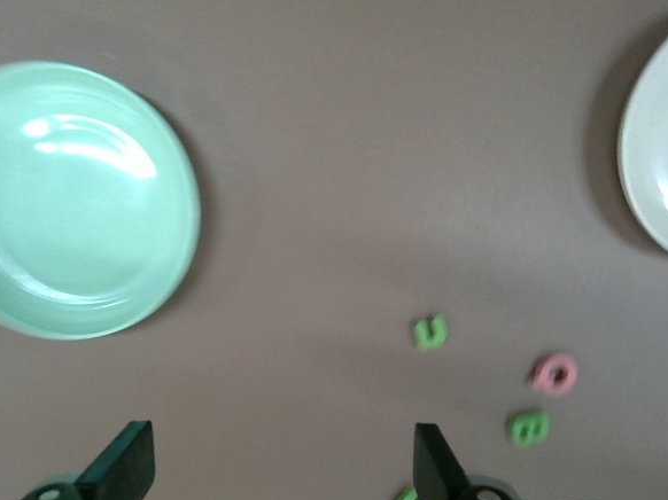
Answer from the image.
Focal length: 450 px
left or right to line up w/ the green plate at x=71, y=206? Left.
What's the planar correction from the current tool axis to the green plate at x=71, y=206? It's 17.4 cm to the left and 10.3 cm up in the gripper's frame.
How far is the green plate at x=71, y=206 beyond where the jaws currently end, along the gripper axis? Around 18.5 cm to go.
